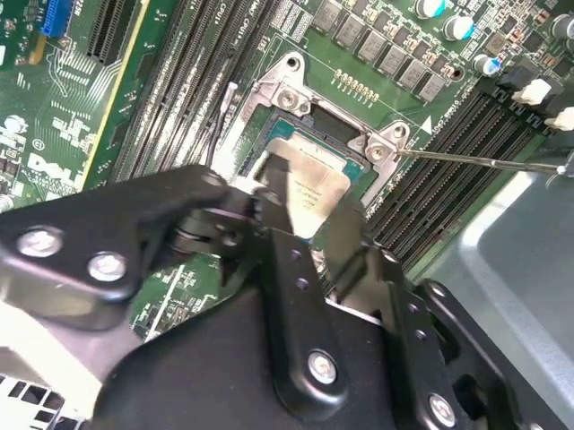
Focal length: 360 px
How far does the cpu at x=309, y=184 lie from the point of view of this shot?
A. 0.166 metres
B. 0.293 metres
A. 0.166 metres
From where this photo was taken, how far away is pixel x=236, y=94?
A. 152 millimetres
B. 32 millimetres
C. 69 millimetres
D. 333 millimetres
A. 152 millimetres
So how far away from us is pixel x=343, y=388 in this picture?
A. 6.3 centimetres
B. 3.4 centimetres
A. 6.3 centimetres
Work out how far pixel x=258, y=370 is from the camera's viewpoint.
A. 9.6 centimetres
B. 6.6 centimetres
B. 6.6 centimetres
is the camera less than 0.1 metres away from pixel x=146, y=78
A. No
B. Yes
A. No
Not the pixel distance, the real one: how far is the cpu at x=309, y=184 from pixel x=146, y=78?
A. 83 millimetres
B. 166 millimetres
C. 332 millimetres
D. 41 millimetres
A. 83 millimetres
